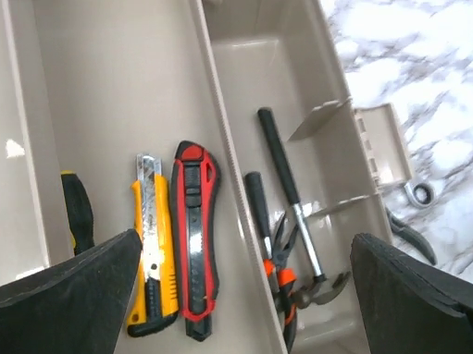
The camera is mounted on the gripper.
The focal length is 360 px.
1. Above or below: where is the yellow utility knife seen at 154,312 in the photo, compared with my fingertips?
below
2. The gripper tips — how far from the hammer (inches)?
about 10.8 inches
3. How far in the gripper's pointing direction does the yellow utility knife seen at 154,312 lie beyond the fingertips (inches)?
about 1.0 inches
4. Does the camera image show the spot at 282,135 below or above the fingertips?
above
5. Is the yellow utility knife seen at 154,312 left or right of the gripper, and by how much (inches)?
3.0 inches to the left
